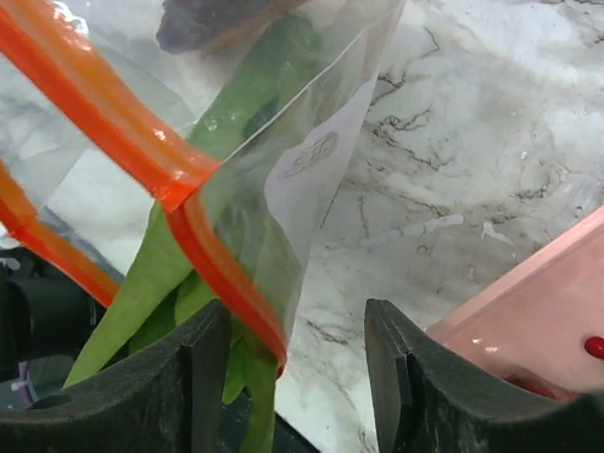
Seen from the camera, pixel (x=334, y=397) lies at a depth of 298mm.
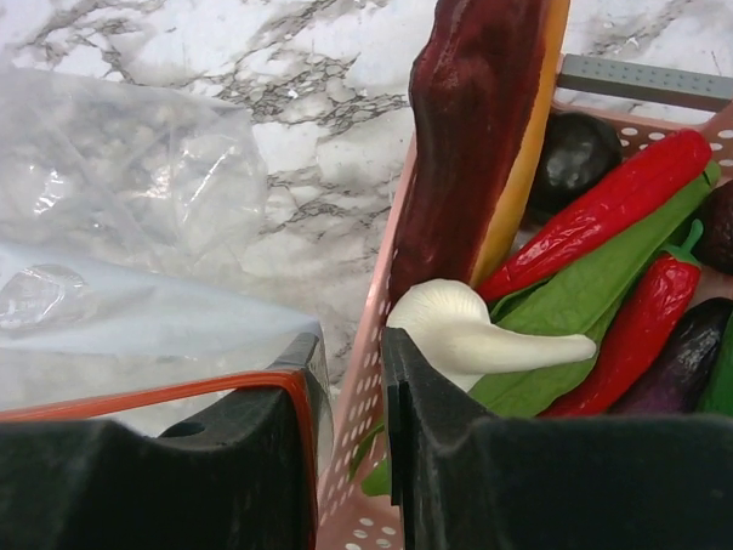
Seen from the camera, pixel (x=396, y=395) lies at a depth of 95mm.
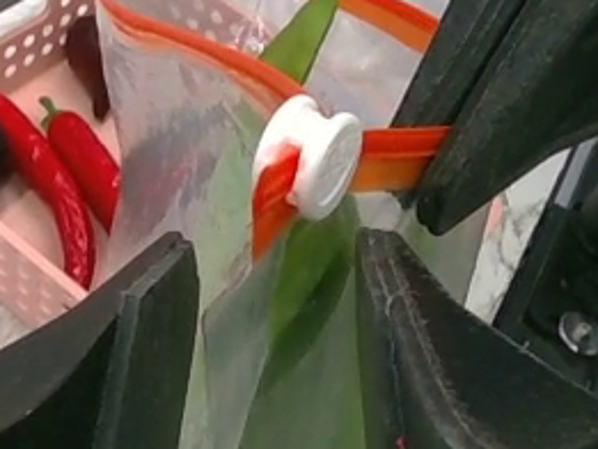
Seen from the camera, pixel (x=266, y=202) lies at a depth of 125mm.
